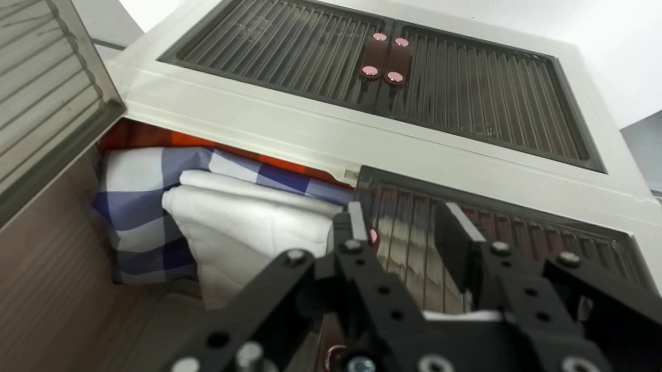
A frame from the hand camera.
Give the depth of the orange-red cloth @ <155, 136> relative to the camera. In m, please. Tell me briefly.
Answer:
Roughly 0.333 m.
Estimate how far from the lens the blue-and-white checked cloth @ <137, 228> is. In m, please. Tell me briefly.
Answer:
Around 0.335 m.
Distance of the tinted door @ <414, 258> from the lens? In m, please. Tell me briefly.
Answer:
0.241 m, roughly.
